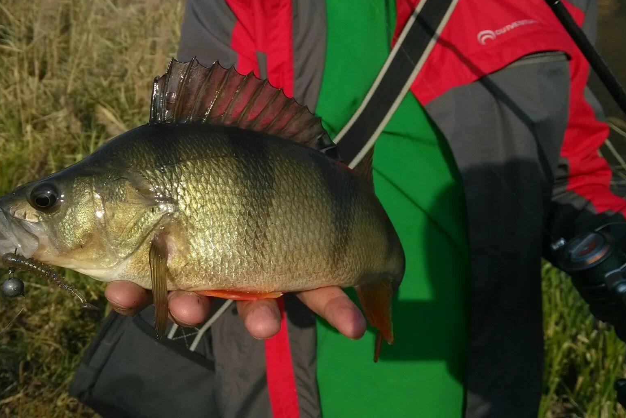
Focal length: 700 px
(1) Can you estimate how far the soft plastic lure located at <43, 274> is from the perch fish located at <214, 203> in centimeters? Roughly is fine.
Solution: approx. 10 cm
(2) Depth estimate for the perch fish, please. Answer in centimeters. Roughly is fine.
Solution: approx. 37 cm
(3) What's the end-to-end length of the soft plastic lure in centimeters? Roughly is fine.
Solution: approx. 6 cm
